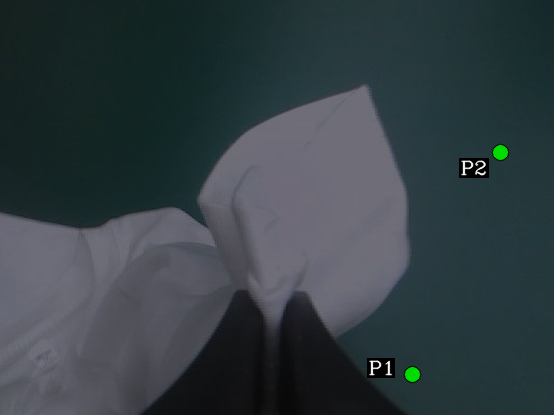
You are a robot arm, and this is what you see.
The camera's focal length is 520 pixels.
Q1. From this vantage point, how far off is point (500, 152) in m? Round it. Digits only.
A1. 0.42

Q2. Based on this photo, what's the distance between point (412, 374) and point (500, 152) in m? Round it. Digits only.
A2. 0.18

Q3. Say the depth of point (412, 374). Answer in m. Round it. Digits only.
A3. 0.38

